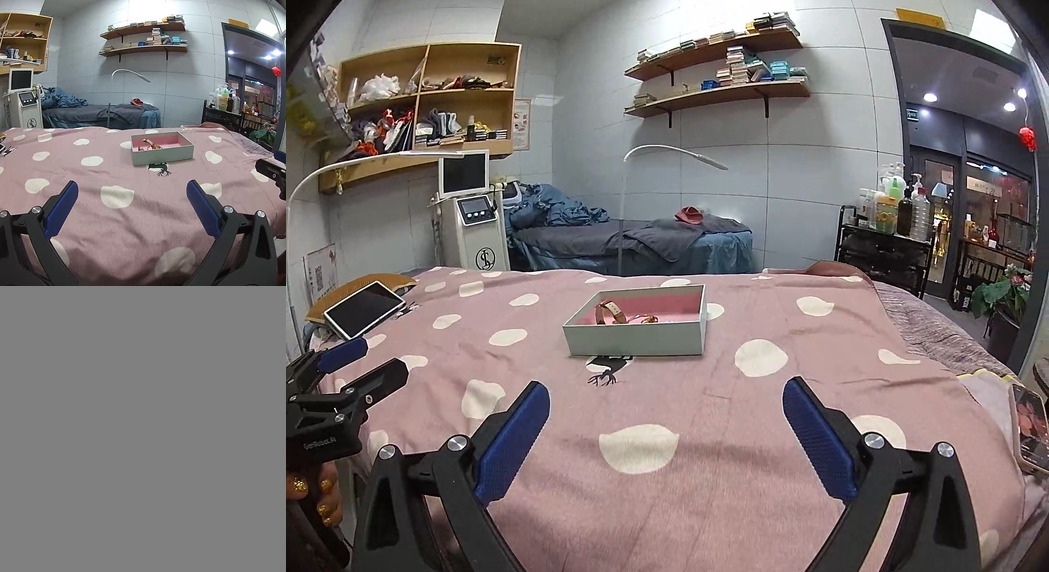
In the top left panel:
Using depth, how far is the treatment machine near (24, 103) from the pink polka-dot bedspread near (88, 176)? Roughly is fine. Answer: 1345 millimetres
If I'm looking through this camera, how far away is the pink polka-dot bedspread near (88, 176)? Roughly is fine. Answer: 320 millimetres
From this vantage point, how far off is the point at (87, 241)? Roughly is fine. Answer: 158 millimetres
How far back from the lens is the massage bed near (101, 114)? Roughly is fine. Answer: 1155 millimetres
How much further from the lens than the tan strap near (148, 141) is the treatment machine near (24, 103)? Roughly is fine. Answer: 504 millimetres
